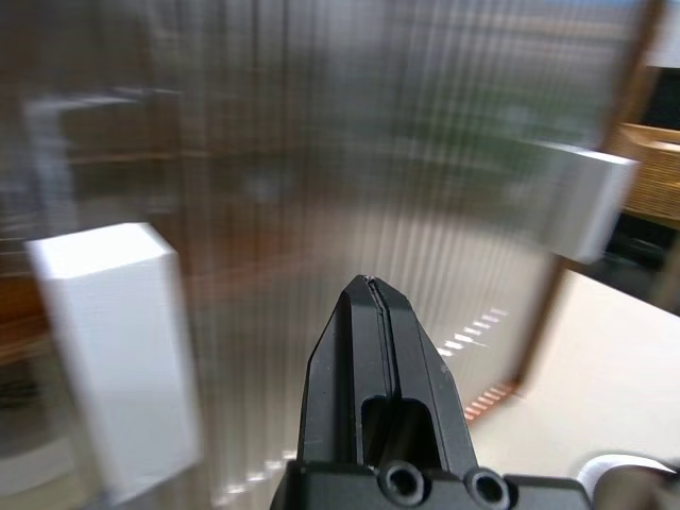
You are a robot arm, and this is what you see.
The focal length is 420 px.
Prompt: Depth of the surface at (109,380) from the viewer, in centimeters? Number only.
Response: 8.2

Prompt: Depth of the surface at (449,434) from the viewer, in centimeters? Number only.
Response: 6.5

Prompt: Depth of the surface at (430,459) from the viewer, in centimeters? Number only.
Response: 6.5

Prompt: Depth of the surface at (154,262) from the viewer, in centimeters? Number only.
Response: 8.0

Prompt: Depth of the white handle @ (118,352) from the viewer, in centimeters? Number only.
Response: 8.1

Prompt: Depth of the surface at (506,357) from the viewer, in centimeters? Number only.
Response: 28.6

